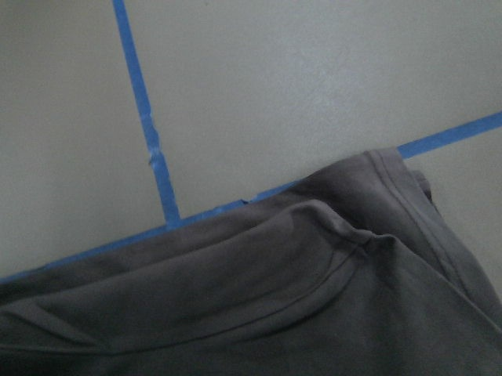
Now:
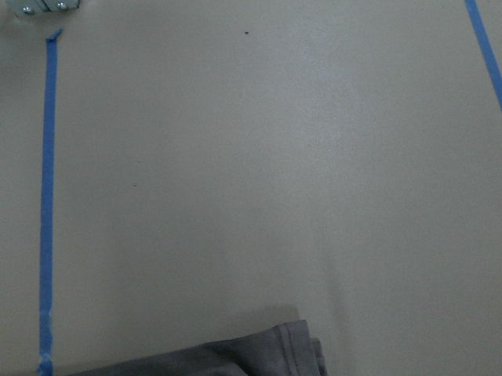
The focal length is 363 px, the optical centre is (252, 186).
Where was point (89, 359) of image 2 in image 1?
[200, 143]
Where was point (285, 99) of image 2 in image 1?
out of view
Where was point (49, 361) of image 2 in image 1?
[160, 154]
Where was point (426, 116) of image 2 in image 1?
out of view
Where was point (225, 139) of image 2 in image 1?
out of view
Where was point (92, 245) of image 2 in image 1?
[178, 56]
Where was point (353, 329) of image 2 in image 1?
[462, 62]
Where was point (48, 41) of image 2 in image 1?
out of view
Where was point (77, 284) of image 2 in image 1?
[172, 88]
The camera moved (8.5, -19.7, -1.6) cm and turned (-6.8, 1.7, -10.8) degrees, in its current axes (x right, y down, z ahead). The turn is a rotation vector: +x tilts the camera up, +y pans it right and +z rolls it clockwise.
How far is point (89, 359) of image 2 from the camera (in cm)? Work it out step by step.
Match in image 1: (200, 143)
Lens distortion: small
Without the rotation = (200, 143) rotated by (6.8, -1.7, 10.8) degrees = (201, 88)
Disparity in y = 88 - 359 = -271 px
Pixels from centre = 88 - 186 = -98 px
Depth = (focal length × move down - pixels from centre × move ahead) / disparity = (363 × (-19.7) - (-98) × (-1.6)) / (-271) = (-7151.1 - 156.8) / (-271) = -7307.9 / (-271) = 27.0 cm
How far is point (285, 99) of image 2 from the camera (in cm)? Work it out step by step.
Match in image 1: out of view, so can't triangulate
Estimated depth ≈ 32.5 cm
